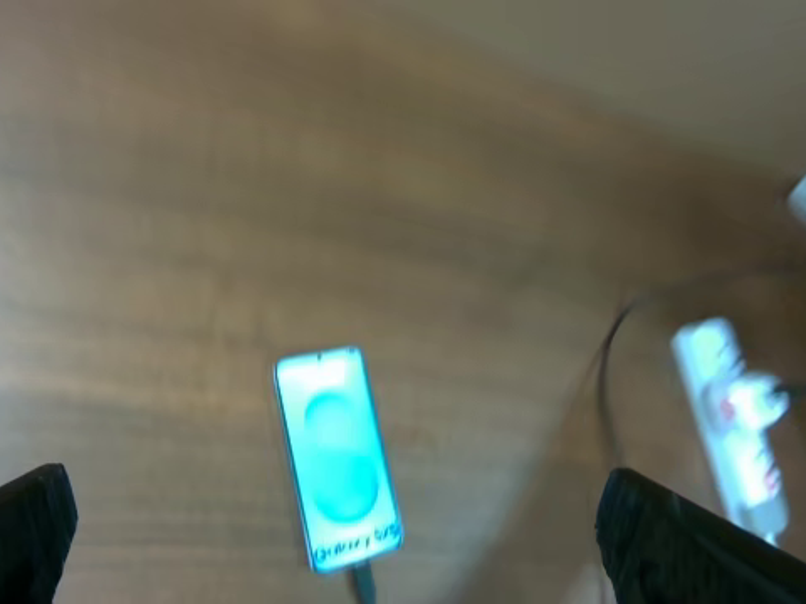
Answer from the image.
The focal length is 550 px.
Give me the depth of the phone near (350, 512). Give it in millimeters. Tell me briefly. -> The camera sees the phone near (350, 512) at a depth of 380 millimeters.
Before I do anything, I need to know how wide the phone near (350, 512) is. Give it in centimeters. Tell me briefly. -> To fit around the phone near (350, 512), the fingers should spread 6.8 centimeters.
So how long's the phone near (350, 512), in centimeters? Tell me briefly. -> Judging from the image, the phone near (350, 512) is about 14.6 centimeters long.
